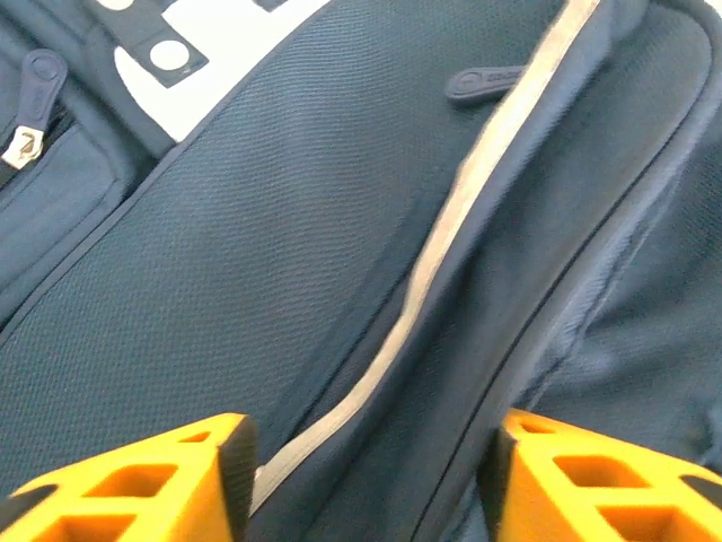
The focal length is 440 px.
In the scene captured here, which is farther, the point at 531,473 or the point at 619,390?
the point at 619,390

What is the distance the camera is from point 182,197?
0.154 meters

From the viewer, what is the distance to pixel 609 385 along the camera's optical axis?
0.134 m

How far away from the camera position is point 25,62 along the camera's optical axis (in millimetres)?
169

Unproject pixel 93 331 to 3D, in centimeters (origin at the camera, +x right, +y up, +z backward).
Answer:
(-8.6, -2.0, -14.3)

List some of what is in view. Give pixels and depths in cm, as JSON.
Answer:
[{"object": "backpack", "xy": [282, 248], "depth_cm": 14.9}]

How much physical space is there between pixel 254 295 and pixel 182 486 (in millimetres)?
86

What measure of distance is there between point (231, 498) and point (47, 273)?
0.112m

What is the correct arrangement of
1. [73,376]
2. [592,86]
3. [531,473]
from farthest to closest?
[73,376], [592,86], [531,473]

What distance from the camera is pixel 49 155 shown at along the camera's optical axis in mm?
159

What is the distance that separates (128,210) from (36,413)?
0.233 ft

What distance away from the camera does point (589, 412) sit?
13.4 cm

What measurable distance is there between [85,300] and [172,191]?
0.046 meters

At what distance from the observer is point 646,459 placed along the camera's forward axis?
0.067m

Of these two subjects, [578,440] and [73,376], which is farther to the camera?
[73,376]

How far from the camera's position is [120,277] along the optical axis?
147mm

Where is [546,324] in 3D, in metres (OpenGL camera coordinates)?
(0.036, -0.010, -0.084)

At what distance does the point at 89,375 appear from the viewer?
0.140 metres
